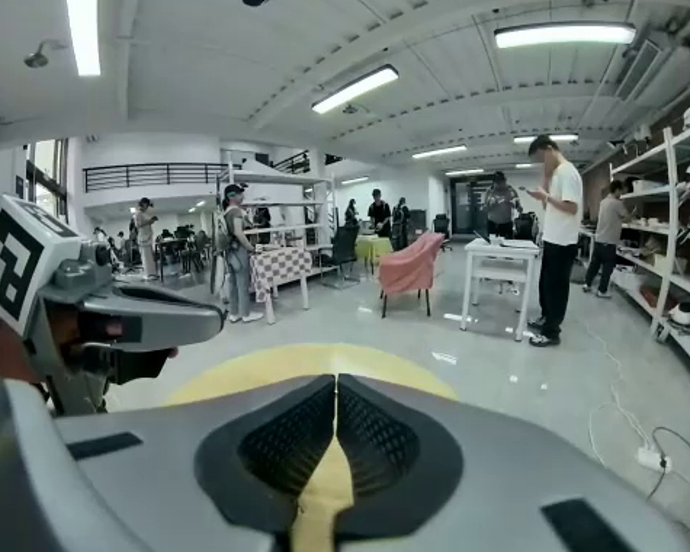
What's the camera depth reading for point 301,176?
About 3.46 metres
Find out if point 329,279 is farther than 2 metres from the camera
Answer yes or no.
Yes
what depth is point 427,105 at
About 2.90 metres
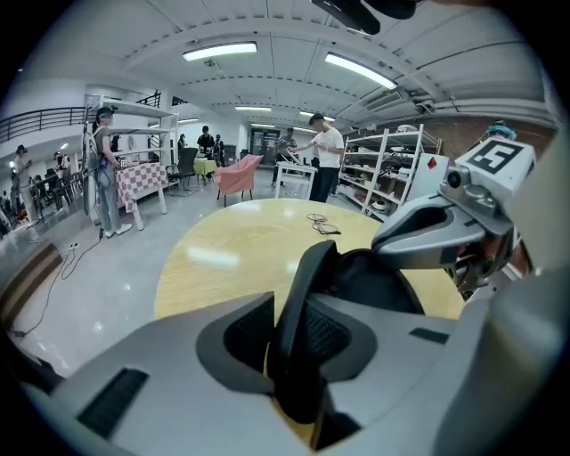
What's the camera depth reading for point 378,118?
About 2.88 metres
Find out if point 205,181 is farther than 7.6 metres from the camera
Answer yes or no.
No
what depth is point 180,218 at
About 1.63 metres
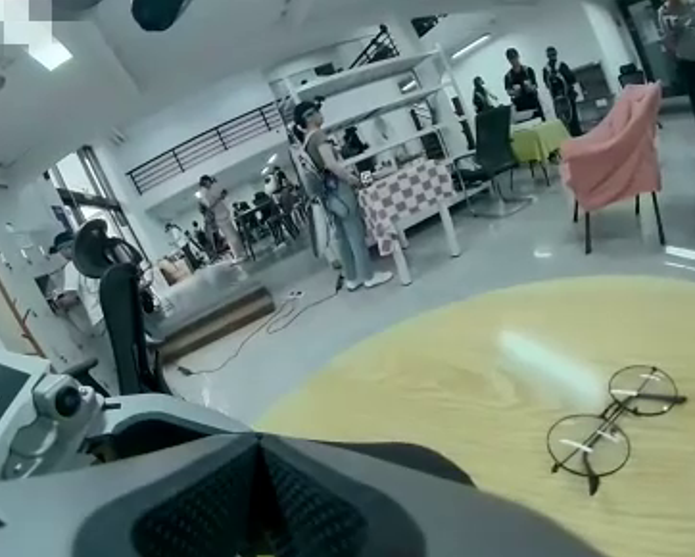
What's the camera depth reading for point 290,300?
About 2.83 metres
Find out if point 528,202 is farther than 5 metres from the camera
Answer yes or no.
No
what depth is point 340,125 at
About 2.92 metres
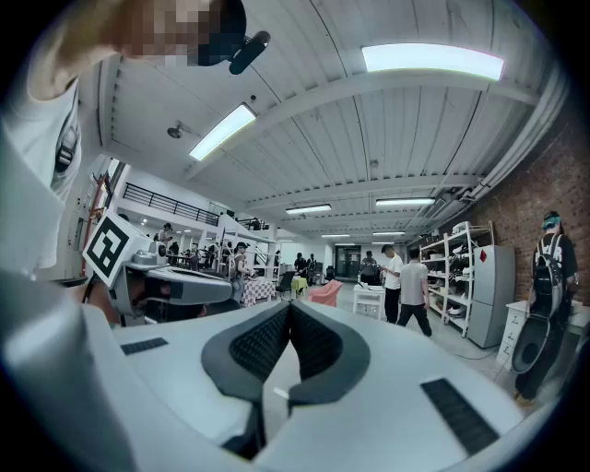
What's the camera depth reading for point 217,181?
About 2.94 metres
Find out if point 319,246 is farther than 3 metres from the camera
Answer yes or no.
Yes
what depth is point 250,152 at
About 2.06 metres
